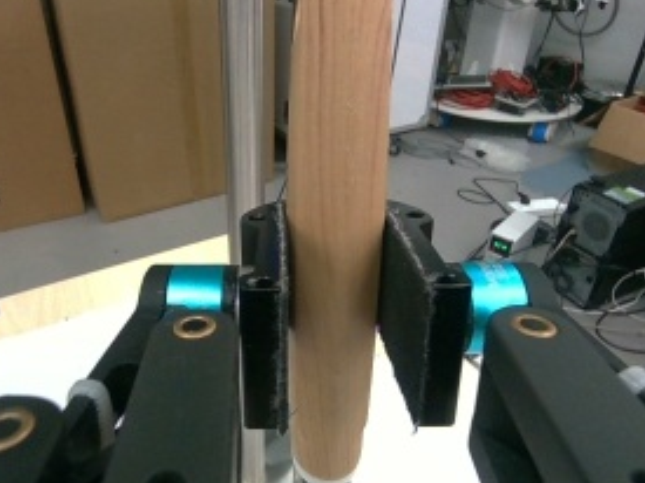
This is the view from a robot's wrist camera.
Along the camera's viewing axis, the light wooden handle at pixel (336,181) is 0.09 m out.
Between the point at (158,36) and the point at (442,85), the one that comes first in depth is the point at (158,36).
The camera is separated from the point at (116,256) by 1.68 m.
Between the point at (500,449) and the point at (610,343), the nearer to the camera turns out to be the point at (500,449).
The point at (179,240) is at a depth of 1.78 m.
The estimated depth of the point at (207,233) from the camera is 1.82 m.
